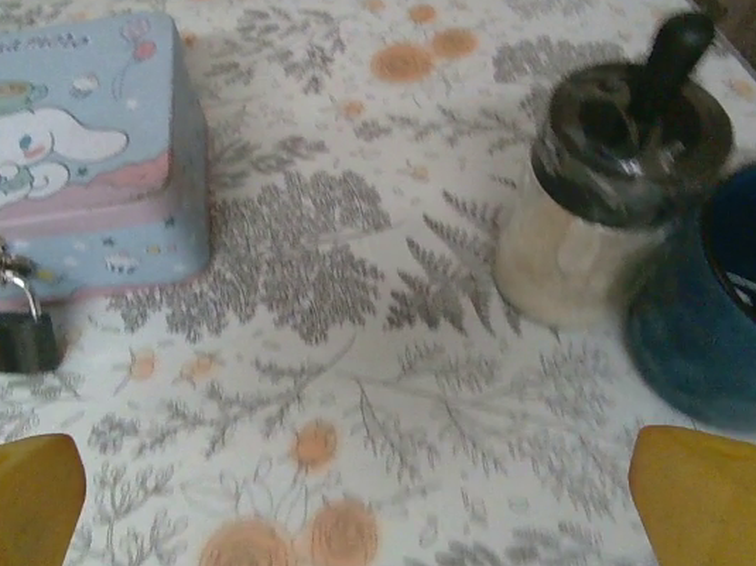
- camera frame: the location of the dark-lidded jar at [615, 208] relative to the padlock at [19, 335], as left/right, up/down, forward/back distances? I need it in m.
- Right: 0.243 meters, up: 0.054 meters, back: 0.068 meters.
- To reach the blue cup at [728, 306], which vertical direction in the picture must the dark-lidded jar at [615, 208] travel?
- Down.
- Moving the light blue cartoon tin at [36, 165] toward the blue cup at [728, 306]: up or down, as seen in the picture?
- Down.
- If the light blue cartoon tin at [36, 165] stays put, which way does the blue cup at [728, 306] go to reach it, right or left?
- Left.
